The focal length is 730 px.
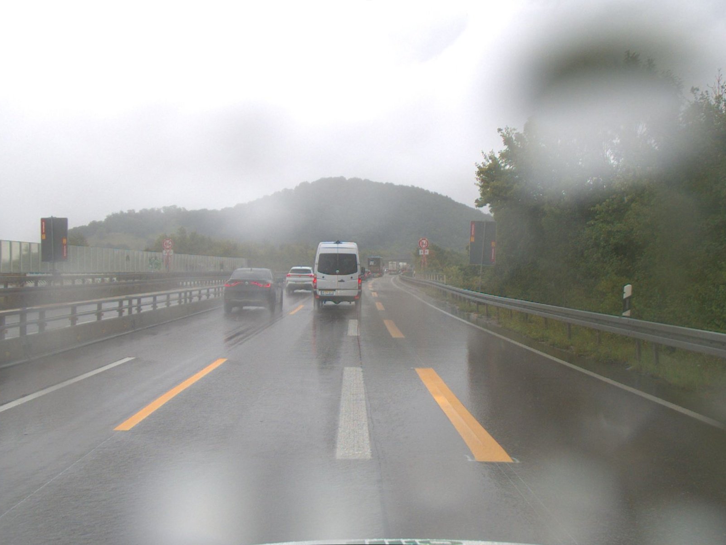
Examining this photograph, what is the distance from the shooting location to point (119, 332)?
16.1m

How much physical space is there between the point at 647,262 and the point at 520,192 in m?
11.0

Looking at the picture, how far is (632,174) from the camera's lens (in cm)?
2542

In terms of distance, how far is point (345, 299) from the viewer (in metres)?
28.8

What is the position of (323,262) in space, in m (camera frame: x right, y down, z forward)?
(-1.57, -0.37, 28.86)

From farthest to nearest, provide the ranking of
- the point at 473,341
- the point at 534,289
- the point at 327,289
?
the point at 473,341, the point at 534,289, the point at 327,289

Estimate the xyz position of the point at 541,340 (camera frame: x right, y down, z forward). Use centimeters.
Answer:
(427, 156, 1758)

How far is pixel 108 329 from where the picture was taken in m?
16.0

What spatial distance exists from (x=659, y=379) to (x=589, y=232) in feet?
52.3

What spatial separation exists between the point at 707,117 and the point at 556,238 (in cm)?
1219

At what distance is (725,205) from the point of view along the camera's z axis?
677 inches

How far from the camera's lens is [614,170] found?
29.7 meters

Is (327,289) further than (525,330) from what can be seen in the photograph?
Yes

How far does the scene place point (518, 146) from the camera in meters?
37.6

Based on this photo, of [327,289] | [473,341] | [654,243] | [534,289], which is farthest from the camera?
[473,341]

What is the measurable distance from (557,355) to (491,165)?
62.6 feet

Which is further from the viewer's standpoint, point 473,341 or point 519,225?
point 473,341

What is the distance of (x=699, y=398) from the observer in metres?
10.0

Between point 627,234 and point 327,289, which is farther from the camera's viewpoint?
point 327,289

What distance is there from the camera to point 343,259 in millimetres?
28753

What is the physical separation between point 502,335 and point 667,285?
5271mm

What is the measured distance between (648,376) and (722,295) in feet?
18.9

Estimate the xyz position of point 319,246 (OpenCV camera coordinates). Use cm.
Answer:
(-172, -96, 2883)
